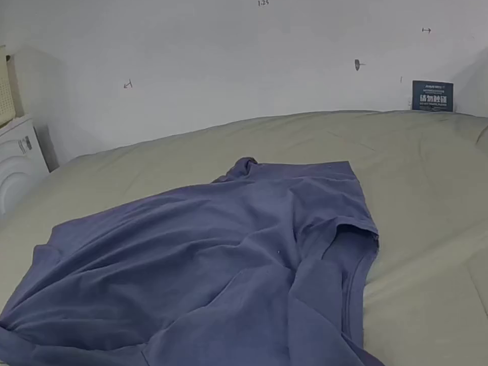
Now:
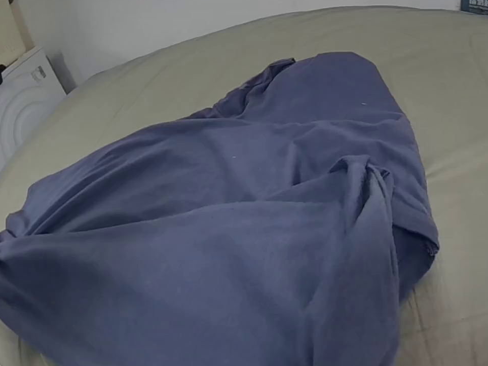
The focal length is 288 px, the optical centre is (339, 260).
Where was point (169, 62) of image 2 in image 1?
[150, 161]
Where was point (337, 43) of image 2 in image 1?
[302, 158]
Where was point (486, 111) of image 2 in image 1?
[430, 223]
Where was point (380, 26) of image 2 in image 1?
[340, 136]
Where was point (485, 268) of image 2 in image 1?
[430, 365]
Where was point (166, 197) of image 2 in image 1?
[161, 308]
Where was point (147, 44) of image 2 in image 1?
[128, 135]
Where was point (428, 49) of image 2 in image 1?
[382, 162]
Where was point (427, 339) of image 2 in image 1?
out of view
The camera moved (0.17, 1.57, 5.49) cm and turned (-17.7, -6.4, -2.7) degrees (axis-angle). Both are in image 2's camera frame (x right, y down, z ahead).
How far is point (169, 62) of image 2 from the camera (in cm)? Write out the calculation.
Same point in image 1: (150, 161)
Lens distortion: too large to triangulate
Depth by eye ≈ 55.0 cm
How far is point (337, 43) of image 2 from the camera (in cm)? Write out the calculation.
Same point in image 1: (302, 158)
Lens distortion: too large to triangulate
Depth by eye ≈ 42.6 cm
